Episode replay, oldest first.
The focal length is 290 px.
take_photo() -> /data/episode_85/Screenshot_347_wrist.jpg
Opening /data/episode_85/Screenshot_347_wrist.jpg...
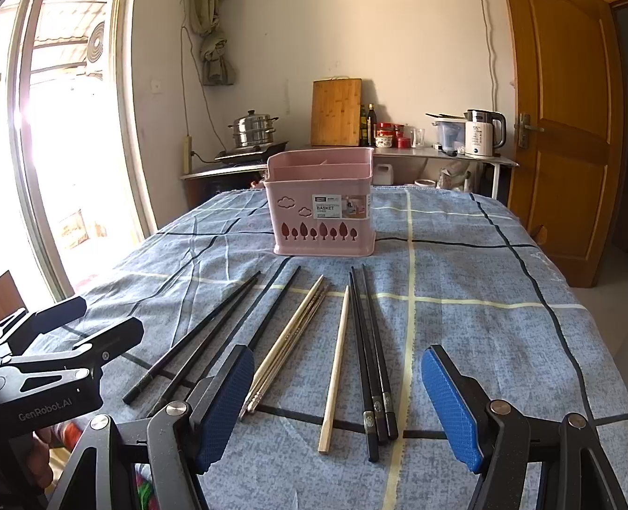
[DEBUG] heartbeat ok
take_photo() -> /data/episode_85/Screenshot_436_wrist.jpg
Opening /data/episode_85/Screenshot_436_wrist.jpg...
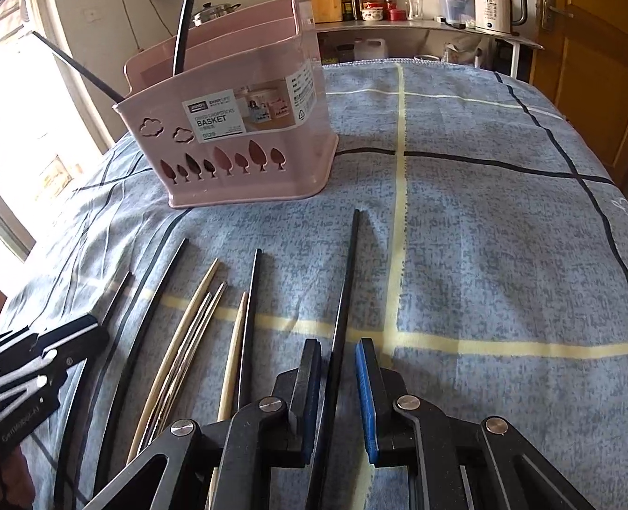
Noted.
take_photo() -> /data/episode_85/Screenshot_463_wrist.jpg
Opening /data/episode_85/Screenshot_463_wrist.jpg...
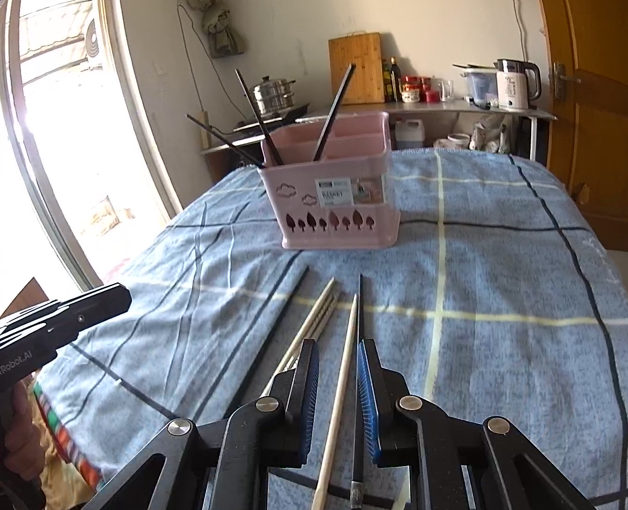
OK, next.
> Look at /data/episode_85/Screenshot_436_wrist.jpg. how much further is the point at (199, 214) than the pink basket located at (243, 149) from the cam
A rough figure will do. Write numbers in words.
three centimetres
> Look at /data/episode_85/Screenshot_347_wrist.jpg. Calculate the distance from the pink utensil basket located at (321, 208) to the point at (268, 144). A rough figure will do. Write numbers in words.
one hundred thirty-two centimetres
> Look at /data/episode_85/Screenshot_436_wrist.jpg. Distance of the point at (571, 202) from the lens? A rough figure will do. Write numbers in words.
fifteen centimetres
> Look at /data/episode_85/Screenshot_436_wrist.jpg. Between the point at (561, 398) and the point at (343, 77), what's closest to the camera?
the point at (561, 398)
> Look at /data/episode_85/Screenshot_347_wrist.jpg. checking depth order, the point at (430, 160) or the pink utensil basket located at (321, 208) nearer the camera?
the pink utensil basket located at (321, 208)
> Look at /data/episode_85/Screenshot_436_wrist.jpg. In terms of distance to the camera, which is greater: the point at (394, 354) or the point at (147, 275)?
the point at (147, 275)
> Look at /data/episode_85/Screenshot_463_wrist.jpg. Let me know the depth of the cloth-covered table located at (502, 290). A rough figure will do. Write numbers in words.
twenty-two centimetres
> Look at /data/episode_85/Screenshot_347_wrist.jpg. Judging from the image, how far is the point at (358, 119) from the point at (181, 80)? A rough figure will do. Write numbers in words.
one hundred thirteen centimetres
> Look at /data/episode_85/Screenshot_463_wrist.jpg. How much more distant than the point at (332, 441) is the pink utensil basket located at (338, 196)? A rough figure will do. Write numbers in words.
fifteen centimetres
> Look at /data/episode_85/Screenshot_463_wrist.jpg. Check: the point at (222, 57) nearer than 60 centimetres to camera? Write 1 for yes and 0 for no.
0
